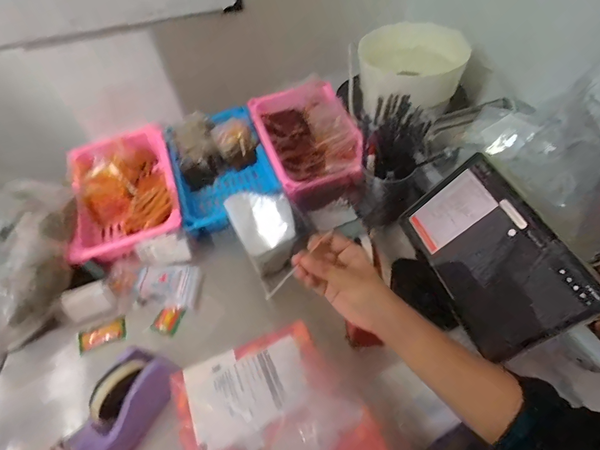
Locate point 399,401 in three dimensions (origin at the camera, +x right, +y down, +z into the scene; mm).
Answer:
(144, 255, 513)

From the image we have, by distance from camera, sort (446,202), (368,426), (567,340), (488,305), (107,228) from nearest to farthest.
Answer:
(368,426), (567,340), (488,305), (446,202), (107,228)

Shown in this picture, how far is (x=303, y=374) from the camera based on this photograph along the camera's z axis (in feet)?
1.371

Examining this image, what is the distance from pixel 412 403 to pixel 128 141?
0.732 m

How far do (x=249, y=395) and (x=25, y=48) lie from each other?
70.4cm

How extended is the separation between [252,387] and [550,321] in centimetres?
36.6

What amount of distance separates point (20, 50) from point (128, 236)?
37.6cm

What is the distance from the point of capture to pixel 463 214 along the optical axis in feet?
1.692

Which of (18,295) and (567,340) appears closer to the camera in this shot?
(567,340)

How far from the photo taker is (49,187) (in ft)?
2.125

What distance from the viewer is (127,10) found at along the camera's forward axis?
25.65 inches

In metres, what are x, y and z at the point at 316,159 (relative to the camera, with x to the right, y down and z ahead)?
(0.033, -0.133, 0.723)

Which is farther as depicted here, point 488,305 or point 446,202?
point 446,202

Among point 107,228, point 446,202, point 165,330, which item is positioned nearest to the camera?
point 446,202

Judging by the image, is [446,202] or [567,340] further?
[446,202]

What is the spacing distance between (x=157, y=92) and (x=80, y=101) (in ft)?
0.496

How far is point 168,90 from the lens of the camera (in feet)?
2.424

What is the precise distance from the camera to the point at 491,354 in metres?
0.479

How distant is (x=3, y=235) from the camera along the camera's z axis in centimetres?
58.0

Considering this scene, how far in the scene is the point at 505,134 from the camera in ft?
2.020

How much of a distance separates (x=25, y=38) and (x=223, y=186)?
424 mm

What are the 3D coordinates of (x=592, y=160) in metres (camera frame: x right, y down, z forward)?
(0.438, -0.097, 0.530)

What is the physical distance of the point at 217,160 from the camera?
0.772 metres
